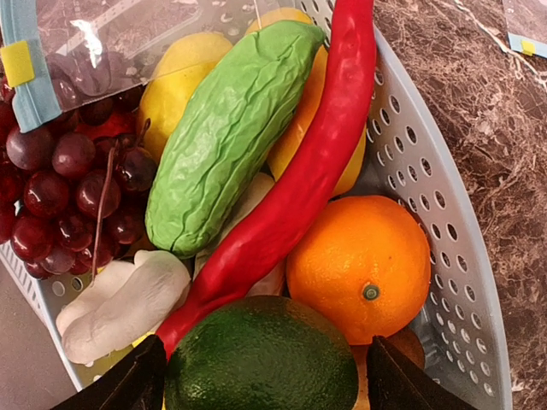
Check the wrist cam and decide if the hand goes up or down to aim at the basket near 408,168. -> Up
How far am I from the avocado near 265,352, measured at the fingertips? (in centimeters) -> Around 2.4 cm
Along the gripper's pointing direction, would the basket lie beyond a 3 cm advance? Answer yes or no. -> Yes
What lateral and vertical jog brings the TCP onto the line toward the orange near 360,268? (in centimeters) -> Right 3.7 cm, up 1.7 cm
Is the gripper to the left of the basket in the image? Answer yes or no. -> Yes
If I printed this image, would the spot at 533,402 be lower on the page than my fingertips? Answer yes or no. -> Yes
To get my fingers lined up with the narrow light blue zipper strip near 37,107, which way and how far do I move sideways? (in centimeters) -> Left 8.8 cm
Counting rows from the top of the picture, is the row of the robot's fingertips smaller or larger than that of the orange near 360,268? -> Larger
